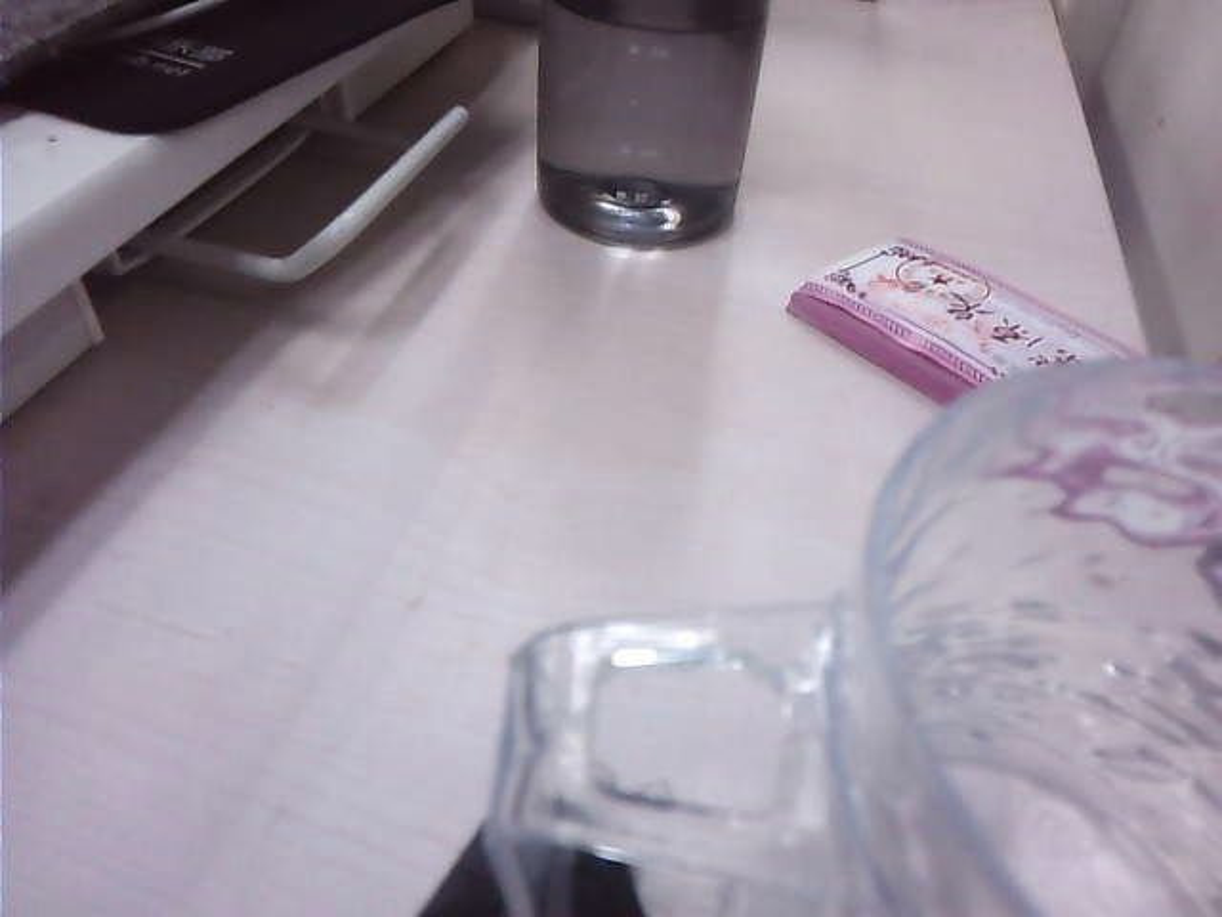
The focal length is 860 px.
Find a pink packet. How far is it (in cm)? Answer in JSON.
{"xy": [923, 314], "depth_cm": 25.7}
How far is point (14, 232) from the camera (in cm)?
16.3
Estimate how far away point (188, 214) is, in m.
0.248
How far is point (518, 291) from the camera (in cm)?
26.6
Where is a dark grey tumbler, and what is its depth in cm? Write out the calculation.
Pixel: (646, 81)
Edge pixels: (539, 123), (749, 123)
Apparent span = 749 - 539 = 210 px
Physical span: about 6.8 cm
Distance from the camera = focal length * physical span / apparent span = 860 * 6.8 / 210 = 27.8 cm
